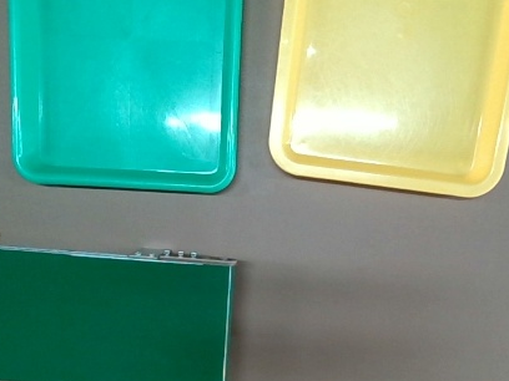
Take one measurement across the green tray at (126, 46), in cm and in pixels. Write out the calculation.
True size ≈ 25.1 cm
Edge pixels: (11, 76), (237, 76)
Size in pixels = 237 − 11 = 226 px
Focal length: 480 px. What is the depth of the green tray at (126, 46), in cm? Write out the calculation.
Depth = focal length × true size ÷ size in pixels = 480 × 25.1 ÷ 226 = 53.3 cm
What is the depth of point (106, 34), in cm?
54.3
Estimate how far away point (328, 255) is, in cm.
57.7
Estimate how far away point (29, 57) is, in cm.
53.9
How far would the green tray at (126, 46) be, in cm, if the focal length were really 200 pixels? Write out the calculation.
Depth = focal length × true size ÷ size in pixels = 200 × 25.1 ÷ 226 = 22.2 cm
